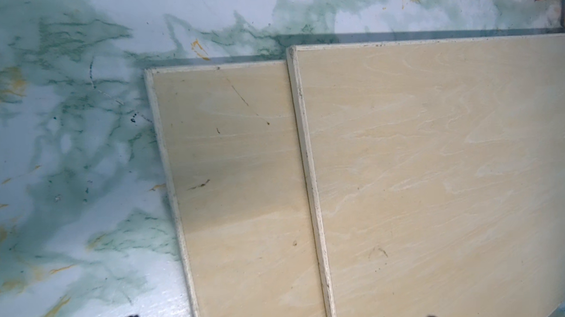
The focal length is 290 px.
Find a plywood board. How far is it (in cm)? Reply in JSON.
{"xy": [222, 110], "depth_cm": 16.0}
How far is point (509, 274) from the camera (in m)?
0.306
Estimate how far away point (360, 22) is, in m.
0.211
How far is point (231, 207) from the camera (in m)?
0.167
